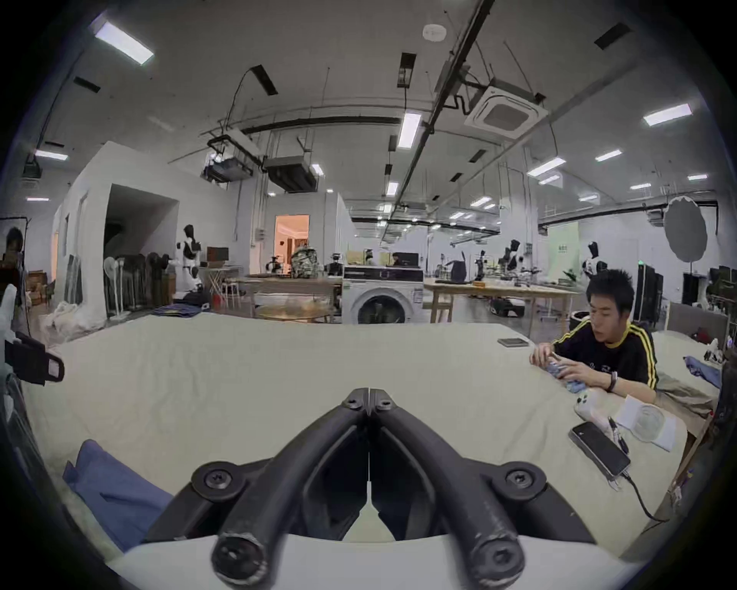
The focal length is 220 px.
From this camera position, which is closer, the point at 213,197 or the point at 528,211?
the point at 213,197

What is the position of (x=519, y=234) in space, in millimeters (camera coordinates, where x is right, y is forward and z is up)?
(4602, 5462, 1863)

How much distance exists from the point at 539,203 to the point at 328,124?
9073 mm

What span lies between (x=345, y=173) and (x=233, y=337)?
912.1cm

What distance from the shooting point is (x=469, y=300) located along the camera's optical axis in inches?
245.51

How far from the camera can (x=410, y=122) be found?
2996mm

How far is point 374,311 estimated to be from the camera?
1.602 metres

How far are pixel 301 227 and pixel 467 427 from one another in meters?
7.120

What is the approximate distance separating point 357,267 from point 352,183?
8.237 m

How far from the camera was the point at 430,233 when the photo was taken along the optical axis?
26.813ft

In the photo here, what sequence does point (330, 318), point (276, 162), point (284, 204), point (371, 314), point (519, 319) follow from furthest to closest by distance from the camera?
1. point (284, 204)
2. point (276, 162)
3. point (519, 319)
4. point (330, 318)
5. point (371, 314)

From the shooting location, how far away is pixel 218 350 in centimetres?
61.3

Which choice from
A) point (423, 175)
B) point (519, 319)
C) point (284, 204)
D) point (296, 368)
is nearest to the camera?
point (296, 368)

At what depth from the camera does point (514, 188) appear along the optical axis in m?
5.332

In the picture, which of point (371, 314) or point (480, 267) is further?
point (480, 267)

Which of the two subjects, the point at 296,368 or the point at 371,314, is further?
the point at 371,314

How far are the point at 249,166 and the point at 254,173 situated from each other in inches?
13.20

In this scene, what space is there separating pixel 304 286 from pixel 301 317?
0.815ft

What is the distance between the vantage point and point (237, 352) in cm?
63.5

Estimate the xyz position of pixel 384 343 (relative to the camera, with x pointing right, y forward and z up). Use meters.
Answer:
(0.060, 0.813, -0.184)

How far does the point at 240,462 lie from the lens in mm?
234

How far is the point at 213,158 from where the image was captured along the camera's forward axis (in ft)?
13.455

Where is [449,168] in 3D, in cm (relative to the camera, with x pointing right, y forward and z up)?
(343.4, 779.9, 536.7)
